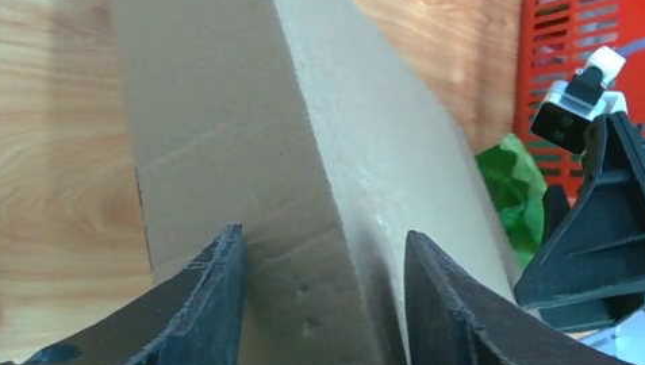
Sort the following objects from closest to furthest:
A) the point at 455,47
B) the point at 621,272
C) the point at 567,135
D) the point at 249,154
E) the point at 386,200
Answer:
the point at 249,154 → the point at 386,200 → the point at 621,272 → the point at 567,135 → the point at 455,47

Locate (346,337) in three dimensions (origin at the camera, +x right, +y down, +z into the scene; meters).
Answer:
(0.006, 0.035, 0.132)

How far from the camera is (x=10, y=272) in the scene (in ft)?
0.92

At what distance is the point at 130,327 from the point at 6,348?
0.24 meters

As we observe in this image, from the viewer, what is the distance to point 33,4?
0.29 meters

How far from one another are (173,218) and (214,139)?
2.4cm

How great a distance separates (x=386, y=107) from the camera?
24.0 centimetres

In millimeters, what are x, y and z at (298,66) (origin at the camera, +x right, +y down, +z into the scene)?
(-7, -32, 161)

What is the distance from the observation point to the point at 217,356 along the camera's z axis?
0.347ft

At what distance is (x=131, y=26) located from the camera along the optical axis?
0.19 m

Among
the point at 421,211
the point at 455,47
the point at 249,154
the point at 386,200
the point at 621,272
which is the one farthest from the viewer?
the point at 455,47

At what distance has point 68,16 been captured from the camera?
300mm

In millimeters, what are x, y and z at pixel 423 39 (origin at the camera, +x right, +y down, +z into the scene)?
(91, -128, 519)

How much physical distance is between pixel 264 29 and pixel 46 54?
0.581 ft

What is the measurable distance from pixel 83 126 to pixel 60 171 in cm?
2.6

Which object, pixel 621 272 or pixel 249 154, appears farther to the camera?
pixel 621 272

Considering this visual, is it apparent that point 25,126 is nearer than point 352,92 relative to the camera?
No

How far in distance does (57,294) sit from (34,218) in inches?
1.57

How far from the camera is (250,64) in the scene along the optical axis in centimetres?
16.5

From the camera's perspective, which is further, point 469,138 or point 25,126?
point 469,138

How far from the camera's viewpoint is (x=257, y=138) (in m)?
0.16

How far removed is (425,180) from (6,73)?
0.669ft

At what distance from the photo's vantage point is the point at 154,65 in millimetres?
178
